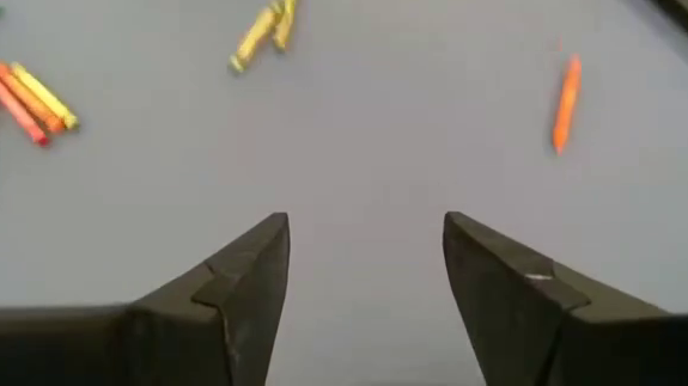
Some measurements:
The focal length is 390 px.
Input: To keep away from the orange crayon seen at (570, 89), should the gripper head left or head right?
Output: Left.
Input: Gripper needs to line up with the yellow crayon seen at (38, 89). Right or left?
Output: Left.
